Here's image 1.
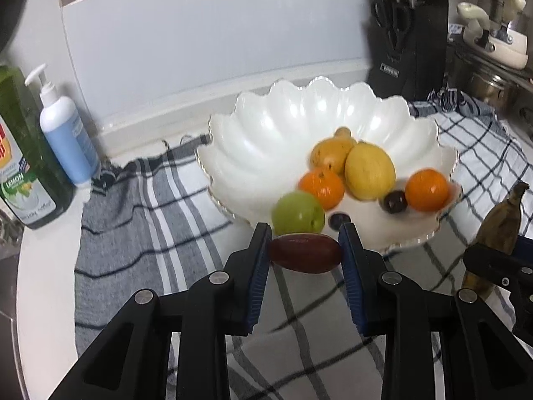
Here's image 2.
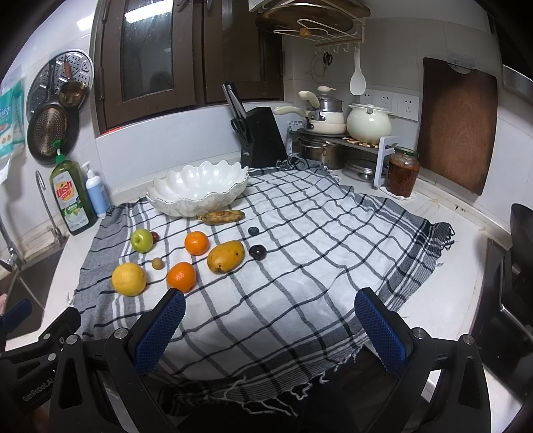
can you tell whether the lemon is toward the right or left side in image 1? right
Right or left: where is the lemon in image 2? left
